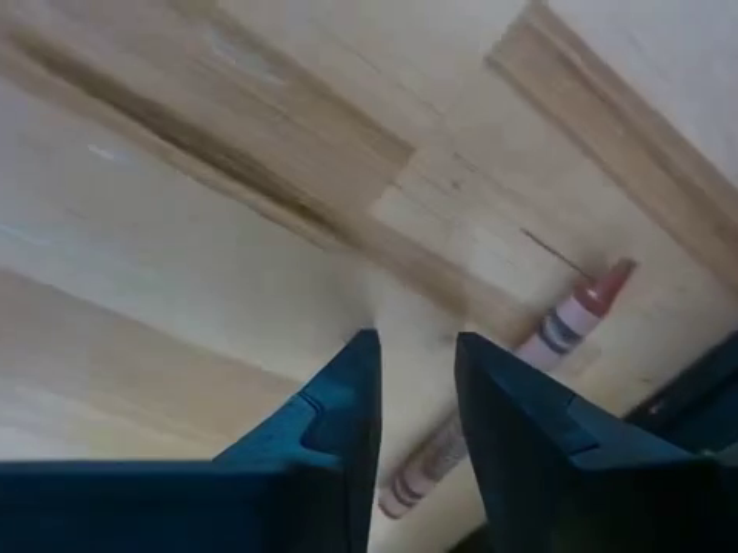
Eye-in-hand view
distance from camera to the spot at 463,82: 8 centimetres
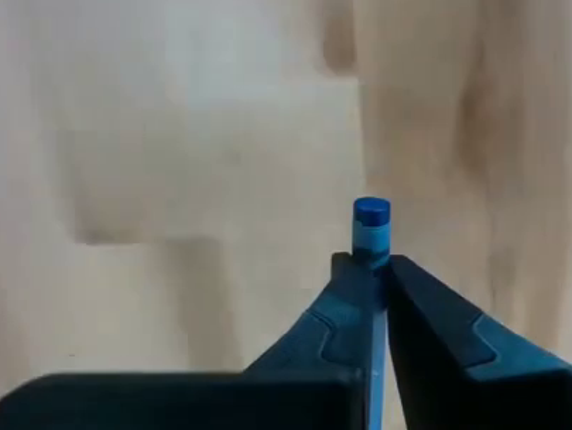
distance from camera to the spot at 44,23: 13 centimetres
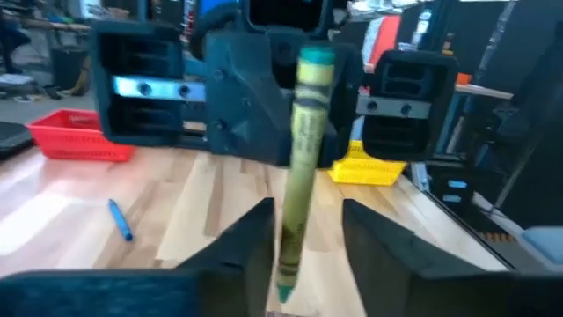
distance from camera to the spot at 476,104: 233 centimetres
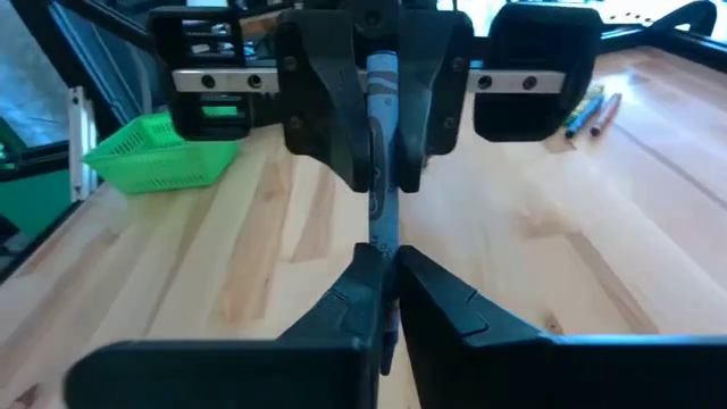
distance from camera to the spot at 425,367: 8 centimetres
